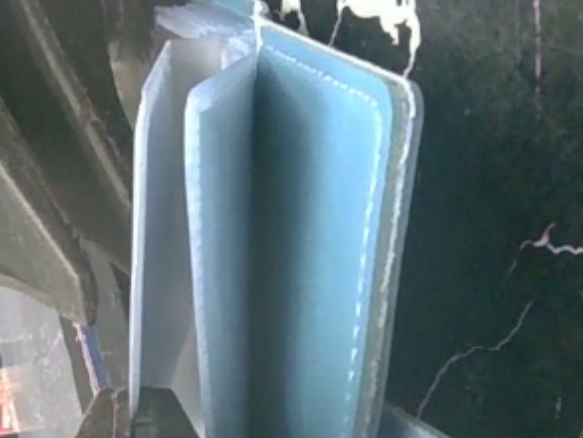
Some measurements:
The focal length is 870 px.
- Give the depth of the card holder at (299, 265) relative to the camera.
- 12.2 cm
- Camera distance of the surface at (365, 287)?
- 11.2 cm
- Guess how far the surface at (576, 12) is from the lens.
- 11.8 cm
